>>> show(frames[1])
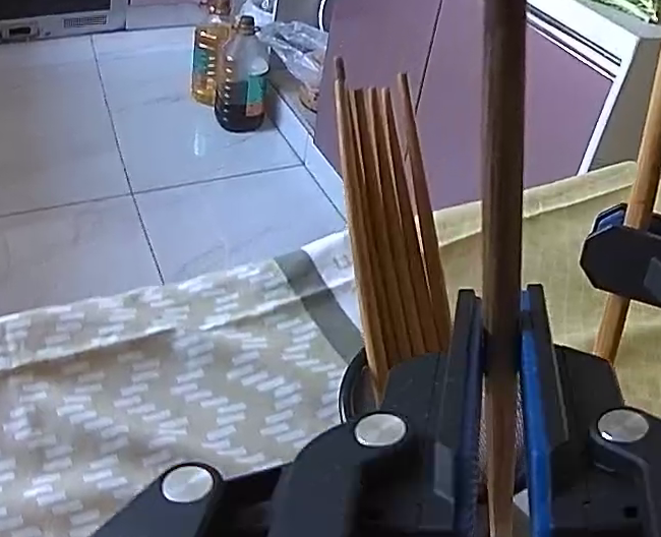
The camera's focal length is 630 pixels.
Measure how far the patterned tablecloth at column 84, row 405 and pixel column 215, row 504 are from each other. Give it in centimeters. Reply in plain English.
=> The segment joining the patterned tablecloth at column 84, row 405 and pixel column 215, row 504 has a length of 28 centimeters.
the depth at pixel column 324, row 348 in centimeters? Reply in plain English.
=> Pixel column 324, row 348 appears at a camera distance of 39 centimeters.
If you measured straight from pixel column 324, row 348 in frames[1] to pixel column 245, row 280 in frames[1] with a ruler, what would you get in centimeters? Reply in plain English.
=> distance from pixel column 324, row 348 in frames[1] to pixel column 245, row 280 in frames[1] is roughly 7 centimeters
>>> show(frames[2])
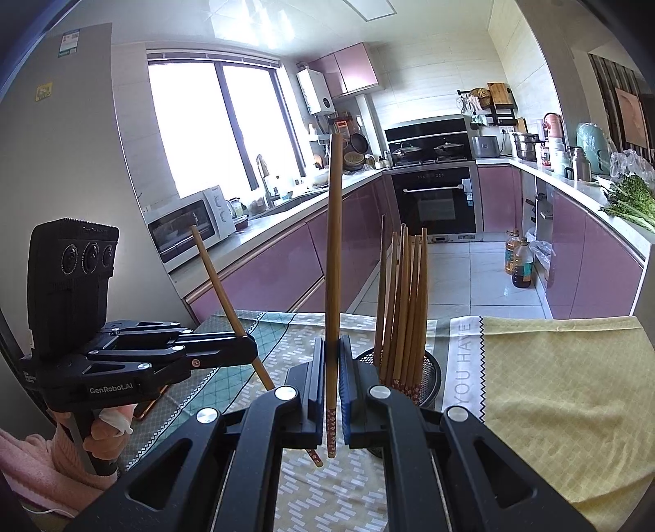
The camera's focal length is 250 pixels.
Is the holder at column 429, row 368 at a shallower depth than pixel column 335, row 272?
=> nope
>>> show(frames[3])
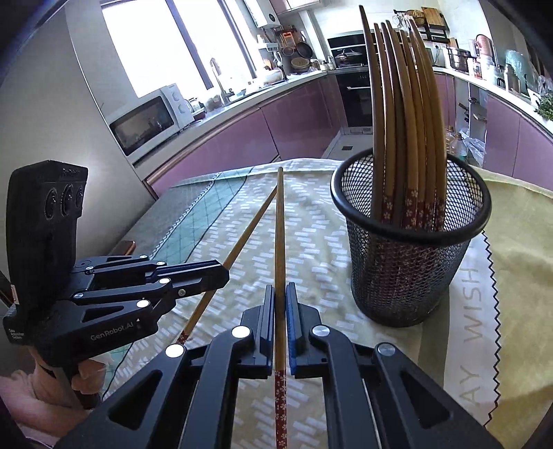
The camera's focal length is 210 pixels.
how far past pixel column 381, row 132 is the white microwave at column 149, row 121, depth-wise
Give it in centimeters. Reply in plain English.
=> Subtracting the depth of pixel column 381, row 132 from that of the white microwave at column 149, row 121 gives 57 centimeters.
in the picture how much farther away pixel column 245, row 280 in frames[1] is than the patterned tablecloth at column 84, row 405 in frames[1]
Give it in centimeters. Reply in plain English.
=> The extra depth of pixel column 245, row 280 in frames[1] over the patterned tablecloth at column 84, row 405 in frames[1] is 9 centimeters.
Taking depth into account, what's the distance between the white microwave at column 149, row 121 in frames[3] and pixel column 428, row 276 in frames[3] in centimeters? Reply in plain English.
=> Measured point to point, the white microwave at column 149, row 121 in frames[3] and pixel column 428, row 276 in frames[3] are 100 centimeters apart.
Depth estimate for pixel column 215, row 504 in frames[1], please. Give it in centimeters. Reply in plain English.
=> The camera sees pixel column 215, row 504 in frames[1] at a depth of 8 centimeters.
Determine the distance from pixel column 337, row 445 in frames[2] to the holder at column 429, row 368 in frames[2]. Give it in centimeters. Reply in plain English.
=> Between pixel column 337, row 445 in frames[2] and the holder at column 429, row 368 in frames[2], the distance is 14 centimeters.
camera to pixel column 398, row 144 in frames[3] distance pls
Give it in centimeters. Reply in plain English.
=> By my estimate, pixel column 398, row 144 in frames[3] is 11 centimeters from the camera.
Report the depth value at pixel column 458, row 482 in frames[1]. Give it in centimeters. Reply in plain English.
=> The distance between the camera and pixel column 458, row 482 in frames[1] comes out to 8 centimeters.
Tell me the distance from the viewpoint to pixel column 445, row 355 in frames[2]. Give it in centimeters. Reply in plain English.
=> The camera is separated from pixel column 445, row 355 in frames[2] by 31 centimeters.
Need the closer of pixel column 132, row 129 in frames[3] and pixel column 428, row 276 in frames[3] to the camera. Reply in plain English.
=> Looking at pixel column 132, row 129 in frames[3] and pixel column 428, row 276 in frames[3], what sits nearer the lens is pixel column 428, row 276 in frames[3].
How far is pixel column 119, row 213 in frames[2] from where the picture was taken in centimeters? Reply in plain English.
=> The camera sees pixel column 119, row 213 in frames[2] at a depth of 43 centimeters.
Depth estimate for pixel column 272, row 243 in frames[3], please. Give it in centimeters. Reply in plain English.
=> From where the picture was taken, pixel column 272, row 243 in frames[3] is about 23 centimeters away.
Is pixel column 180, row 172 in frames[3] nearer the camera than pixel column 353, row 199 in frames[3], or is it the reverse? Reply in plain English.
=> Of pixel column 180, row 172 in frames[3] and pixel column 353, row 199 in frames[3], the lower depth value goes to pixel column 353, row 199 in frames[3].
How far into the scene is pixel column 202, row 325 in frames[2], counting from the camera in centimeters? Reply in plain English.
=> Pixel column 202, row 325 in frames[2] lies at roughly 58 centimeters from the camera.
